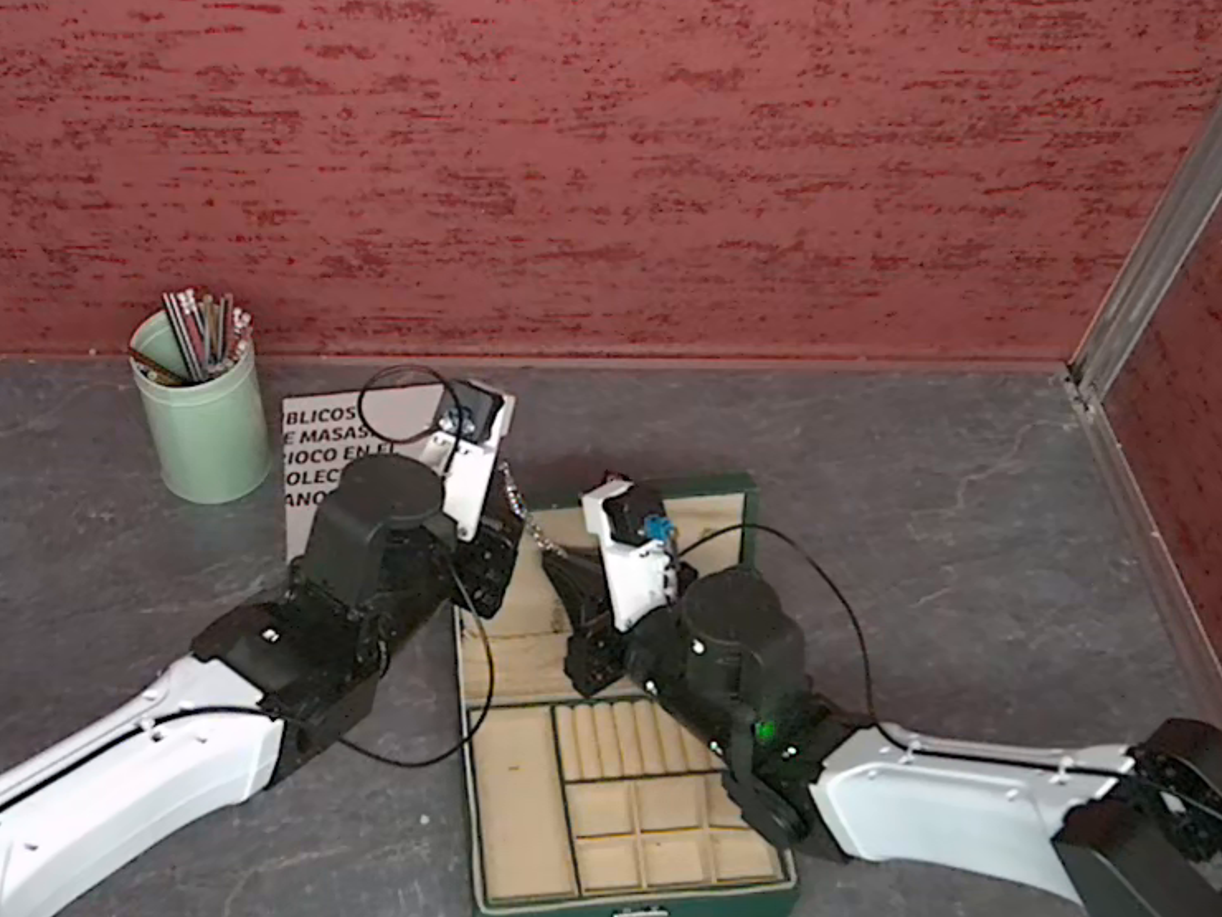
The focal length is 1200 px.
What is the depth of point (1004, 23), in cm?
97.5
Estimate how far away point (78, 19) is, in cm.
97.3
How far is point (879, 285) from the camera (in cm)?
119.8
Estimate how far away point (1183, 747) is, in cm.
51.0
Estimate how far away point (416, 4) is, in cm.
95.9
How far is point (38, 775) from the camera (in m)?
0.503
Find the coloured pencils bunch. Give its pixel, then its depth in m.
(205, 334), 1.063 m
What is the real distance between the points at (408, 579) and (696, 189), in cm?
61.5
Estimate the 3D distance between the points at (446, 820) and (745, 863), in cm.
22.7
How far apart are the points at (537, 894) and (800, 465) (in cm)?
52.1
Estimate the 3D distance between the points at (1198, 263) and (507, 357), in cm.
66.1
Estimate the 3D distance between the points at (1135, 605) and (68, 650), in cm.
93.5
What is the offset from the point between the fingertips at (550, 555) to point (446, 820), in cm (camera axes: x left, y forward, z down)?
7.7, 4.8, 20.8
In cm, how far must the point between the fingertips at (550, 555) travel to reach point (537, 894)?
23.8
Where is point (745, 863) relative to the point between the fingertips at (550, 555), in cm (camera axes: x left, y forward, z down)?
-13.7, -2.5, 21.7
